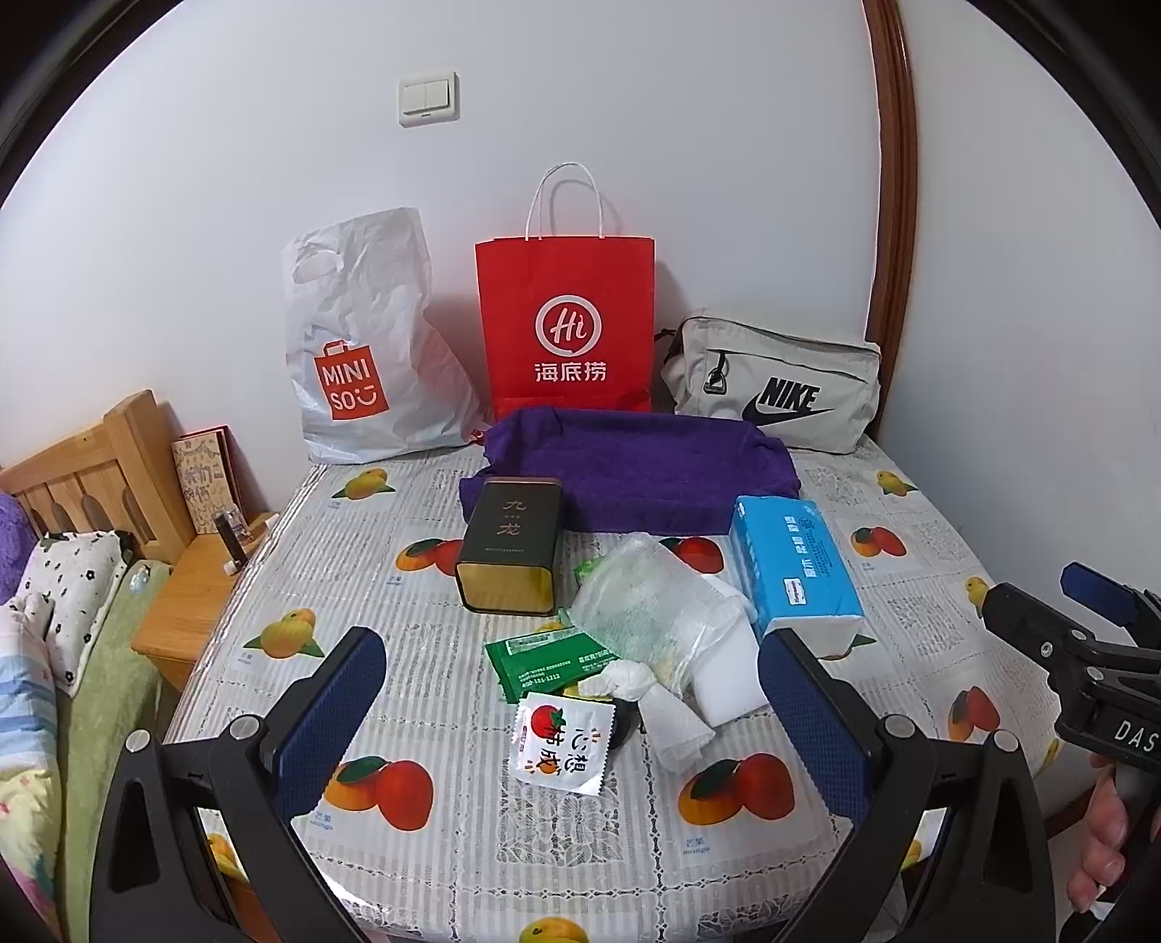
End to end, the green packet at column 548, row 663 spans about 3.2in.
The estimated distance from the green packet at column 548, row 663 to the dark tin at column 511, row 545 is 4.0in.
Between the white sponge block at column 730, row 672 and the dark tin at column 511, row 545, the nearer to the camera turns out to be the white sponge block.
